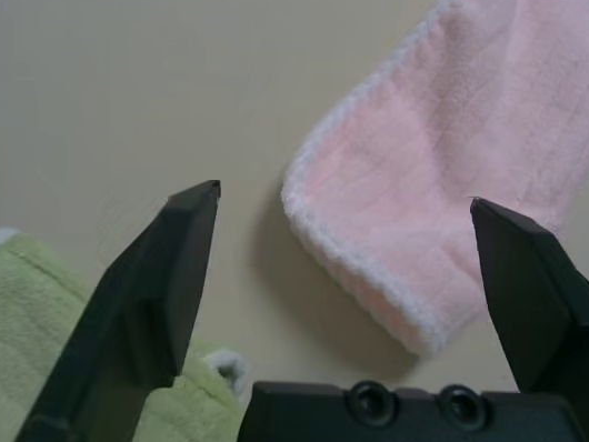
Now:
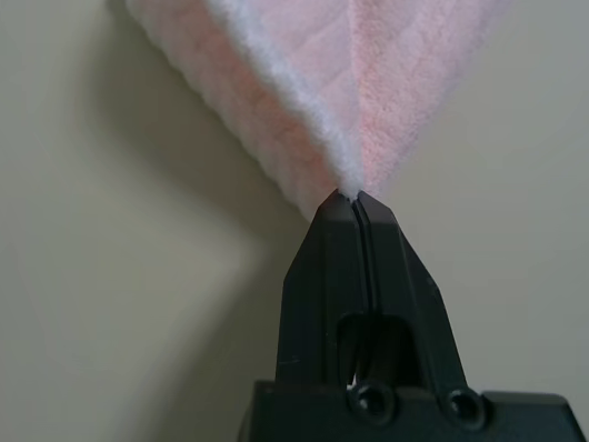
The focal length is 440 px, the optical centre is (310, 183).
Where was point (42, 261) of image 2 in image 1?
[232, 394]
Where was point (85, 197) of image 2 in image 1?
[257, 351]
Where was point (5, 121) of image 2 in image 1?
[214, 299]
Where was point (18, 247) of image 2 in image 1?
[219, 383]
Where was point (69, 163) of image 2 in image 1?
[249, 327]
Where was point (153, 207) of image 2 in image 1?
[299, 360]
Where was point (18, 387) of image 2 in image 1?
out of view
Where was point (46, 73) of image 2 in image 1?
[237, 266]
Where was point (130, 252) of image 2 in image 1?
hidden
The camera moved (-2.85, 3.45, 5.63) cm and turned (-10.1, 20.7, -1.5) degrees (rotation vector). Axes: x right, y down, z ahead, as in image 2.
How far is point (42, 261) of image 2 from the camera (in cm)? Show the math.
Same point in image 1: (232, 394)
Lens distortion: small
Without the rotation = (232, 394) rotated by (10.1, -20.7, 1.5) degrees = (55, 322)
Parallax in y = 322 - 261 = 61 px
Pixels from centre = 322 - 183 = 139 px
Depth = (focal length * move down - pixels from centre * move ahead) / parallax = (440 * 3.45 - 139 * 5.63) / 61 = (1518 - 782.57) / 61 = 735.43 / 61 = 12.1 cm
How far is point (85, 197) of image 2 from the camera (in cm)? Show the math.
Same point in image 1: (257, 351)
Lens distortion: small
Without the rotation = (257, 351) rotated by (10.1, -20.7, 1.5) degrees = (84, 277)
Parallax in y = 277 - 197 = 80 px
Pixels from centre = 277 - 183 = 94 px
Depth = (focal length * move down - pixels from centre * move ahead) / parallax = (440 * 3.45 - 94 * 5.63) / 80 = (1518 - 529.22) / 80 = 988.78 / 80 = 12.4 cm
